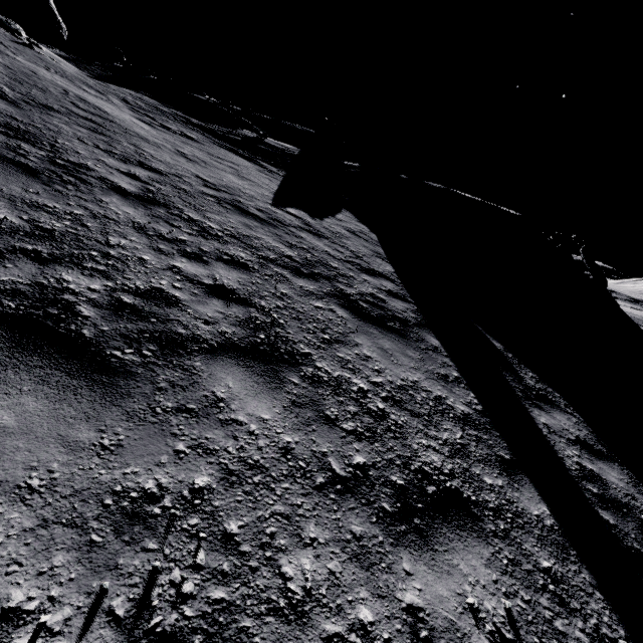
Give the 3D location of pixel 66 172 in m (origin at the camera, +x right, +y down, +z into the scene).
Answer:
(-4.14, -2.43, 5.23)

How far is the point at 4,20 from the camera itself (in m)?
13.3

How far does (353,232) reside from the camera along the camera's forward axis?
35.1 feet

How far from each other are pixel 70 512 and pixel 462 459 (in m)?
3.31

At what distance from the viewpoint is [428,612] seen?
2012 mm

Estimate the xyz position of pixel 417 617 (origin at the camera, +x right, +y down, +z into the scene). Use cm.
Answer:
(59, 180, 196)

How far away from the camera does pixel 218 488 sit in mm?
2086

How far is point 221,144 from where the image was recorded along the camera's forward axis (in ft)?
52.0

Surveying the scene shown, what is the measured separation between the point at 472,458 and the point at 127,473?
3247 mm

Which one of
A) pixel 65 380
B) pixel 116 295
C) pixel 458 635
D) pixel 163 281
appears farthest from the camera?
pixel 163 281

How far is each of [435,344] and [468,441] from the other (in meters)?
2.27

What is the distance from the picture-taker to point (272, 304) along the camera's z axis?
14.5 ft

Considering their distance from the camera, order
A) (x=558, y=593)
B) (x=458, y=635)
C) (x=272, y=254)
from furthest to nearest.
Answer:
(x=272, y=254)
(x=558, y=593)
(x=458, y=635)

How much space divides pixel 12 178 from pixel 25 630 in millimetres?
5276

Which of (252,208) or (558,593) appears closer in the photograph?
(558,593)

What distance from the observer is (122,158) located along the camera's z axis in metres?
7.04

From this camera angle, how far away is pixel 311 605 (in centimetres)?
178

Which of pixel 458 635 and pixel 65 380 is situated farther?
pixel 65 380

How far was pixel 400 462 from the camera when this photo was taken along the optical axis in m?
2.97

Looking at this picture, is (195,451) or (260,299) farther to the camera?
(260,299)

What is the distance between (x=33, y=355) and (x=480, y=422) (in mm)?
4654

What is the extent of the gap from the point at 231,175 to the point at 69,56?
1992 cm

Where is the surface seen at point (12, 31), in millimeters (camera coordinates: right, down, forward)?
(-12567, -11791, 13078)
